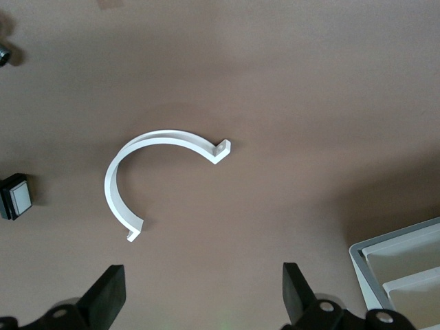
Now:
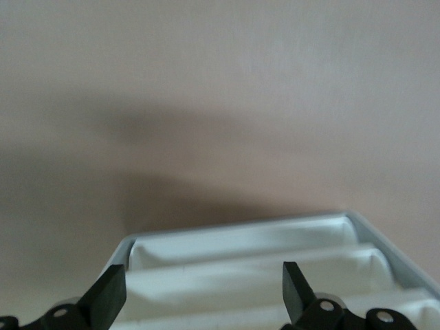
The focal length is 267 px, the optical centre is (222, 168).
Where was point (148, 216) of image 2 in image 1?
[367, 229]
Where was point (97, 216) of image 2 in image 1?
[329, 239]
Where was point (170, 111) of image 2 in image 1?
[390, 156]
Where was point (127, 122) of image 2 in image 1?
[356, 173]
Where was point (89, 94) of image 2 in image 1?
[327, 163]
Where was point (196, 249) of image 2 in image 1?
[414, 244]
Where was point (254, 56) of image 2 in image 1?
out of view
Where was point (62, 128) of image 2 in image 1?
[305, 191]
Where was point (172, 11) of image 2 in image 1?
[399, 85]
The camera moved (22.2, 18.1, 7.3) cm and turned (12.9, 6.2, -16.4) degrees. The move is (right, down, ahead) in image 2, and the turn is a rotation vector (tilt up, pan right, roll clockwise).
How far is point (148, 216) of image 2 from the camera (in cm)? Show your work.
Match in image 1: (367, 229)
Lens distortion: small
Corrected for the turn = (367, 229) rotated by (-12.9, -6.2, 16.4) degrees = (311, 329)
Parallax in x = 311 − 148 = 163 px
Pixels from centre = 311 − 222 = 89 px
Depth = (focal length × move right − pixels from centre × move ahead) / parallax = (267 × 22.2 − 89 × 7.3) / 163 = (5927.4 − 649.7) / 163 = 5277.7 / 163 = 32.4 cm
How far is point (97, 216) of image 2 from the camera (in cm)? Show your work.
Match in image 1: (329, 239)
Lens distortion: small
Corrected for the turn = (329, 239) rotated by (-12.9, -6.2, 16.4) degrees = (272, 330)
Parallax in x = 272 − 97 = 175 px
Pixels from centre = 272 − 222 = 50 px
Depth = (focal length × move right − pixels from centre × move ahead) / parallax = (267 × 22.2 − 50 × 7.3) / 175 = (5927.4 − 365) / 175 = 5562.4 / 175 = 31.8 cm
